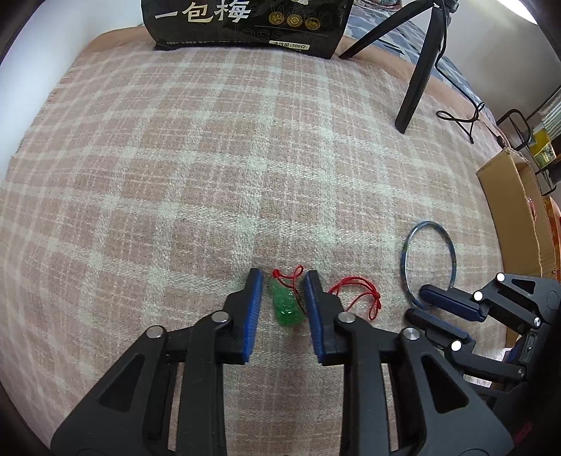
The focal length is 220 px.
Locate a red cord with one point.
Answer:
(361, 294)

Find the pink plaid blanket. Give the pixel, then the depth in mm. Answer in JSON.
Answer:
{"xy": [210, 175], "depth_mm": 129}

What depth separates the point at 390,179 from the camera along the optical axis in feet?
0.505

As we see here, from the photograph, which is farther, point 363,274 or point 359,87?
point 359,87

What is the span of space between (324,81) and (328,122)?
0.066 m

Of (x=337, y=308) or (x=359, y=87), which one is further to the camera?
(x=359, y=87)

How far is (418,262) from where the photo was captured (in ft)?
0.442

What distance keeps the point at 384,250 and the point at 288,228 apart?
0.067m

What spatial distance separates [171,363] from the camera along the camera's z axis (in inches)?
2.33

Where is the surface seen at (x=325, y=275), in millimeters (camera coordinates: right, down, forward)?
(25, 31, 122)

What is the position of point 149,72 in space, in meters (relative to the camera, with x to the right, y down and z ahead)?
(-0.138, -0.157, 0.154)

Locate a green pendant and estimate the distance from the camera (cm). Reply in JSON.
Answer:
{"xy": [286, 307], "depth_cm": 11.3}

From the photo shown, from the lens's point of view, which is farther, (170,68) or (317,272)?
(170,68)

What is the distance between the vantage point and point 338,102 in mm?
175

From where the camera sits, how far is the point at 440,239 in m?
0.146

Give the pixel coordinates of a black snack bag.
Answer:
(245, 25)

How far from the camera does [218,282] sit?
11.0cm

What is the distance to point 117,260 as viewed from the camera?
3.99 inches

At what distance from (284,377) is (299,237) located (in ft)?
0.274

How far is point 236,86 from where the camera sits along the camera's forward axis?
160 mm

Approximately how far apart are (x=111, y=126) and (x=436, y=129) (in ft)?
1.126
